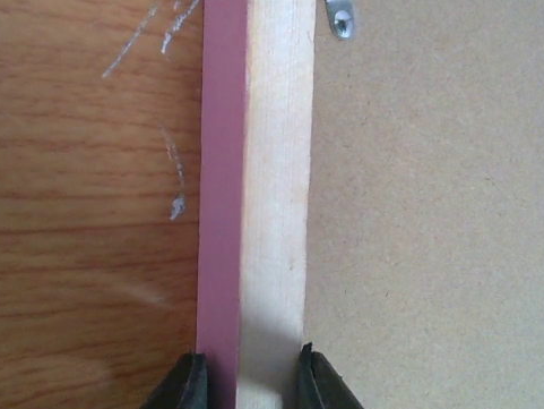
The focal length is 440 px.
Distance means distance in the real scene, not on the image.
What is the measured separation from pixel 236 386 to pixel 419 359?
72 mm

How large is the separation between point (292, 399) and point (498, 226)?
97 millimetres

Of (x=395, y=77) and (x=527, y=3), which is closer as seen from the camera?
(x=395, y=77)

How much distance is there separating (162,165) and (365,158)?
0.05 meters

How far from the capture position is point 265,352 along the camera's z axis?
0.271ft

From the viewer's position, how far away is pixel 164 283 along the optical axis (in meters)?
0.09

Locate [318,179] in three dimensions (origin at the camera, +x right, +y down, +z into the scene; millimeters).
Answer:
(11, -6, 109)

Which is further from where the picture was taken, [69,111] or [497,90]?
[497,90]

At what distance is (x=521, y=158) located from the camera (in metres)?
0.15

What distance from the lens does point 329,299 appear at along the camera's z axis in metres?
0.11

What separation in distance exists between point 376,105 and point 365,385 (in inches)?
2.95

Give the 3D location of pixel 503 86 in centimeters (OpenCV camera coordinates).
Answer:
(7.3, -3.7, 14.4)

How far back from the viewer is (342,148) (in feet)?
0.37

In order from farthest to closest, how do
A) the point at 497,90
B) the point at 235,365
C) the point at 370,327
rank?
the point at 497,90 > the point at 370,327 > the point at 235,365

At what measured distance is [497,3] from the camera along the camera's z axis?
0.14 metres

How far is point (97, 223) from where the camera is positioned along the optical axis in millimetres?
85

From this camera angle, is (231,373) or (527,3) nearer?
(231,373)

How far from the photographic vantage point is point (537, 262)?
160 mm

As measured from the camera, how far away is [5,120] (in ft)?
0.25

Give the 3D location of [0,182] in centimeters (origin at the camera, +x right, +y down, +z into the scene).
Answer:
(-4.8, -0.4, 7.6)

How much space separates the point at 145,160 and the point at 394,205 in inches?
2.68

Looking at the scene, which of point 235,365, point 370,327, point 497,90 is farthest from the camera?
point 497,90

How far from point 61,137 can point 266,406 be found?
0.209ft
